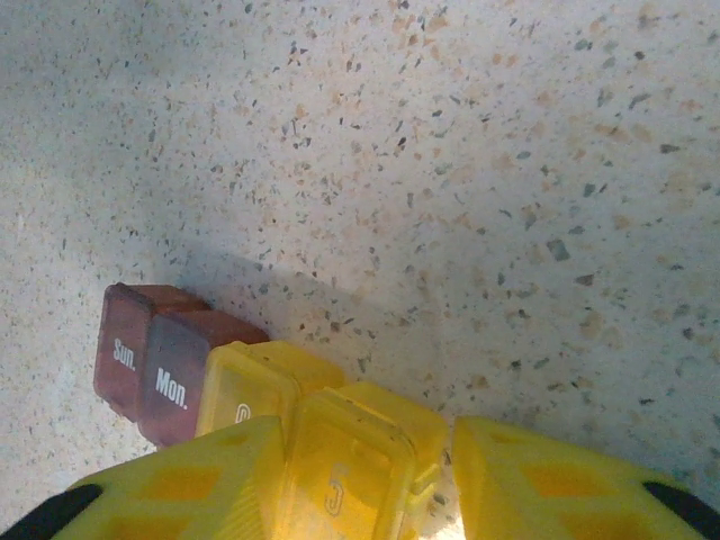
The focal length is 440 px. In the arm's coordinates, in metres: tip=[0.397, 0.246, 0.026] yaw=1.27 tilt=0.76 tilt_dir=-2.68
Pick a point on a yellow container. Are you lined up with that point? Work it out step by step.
Yellow container: at (366, 444)
Where the gripper would land, going straight down: (368, 438)
Gap right in the picture ≈ 0.004 m
Gap up in the picture ≈ 0.001 m
Picture right, in the arm's axes = (cos(yaw), sin(yaw)) = (cos(1.27), sin(1.27)) = (0.296, 0.955)
Picture up, in the arm's axes = (-sin(yaw), cos(yaw)) = (-0.955, 0.296)
Move = gap right × picture right + gap up × picture up = 0.004 × (0.296, 0.955) + 0.001 × (-0.955, 0.296) = (0.000, 0.004) m
New position = tip + move = (0.397, 0.246) + (0.000, 0.004) = (0.397, 0.250) m
Length of the move = √(0.000² + 0.004²) = 0.004 m
Lined up (within 0.02 m)? 0.004 < 0.02, so yes
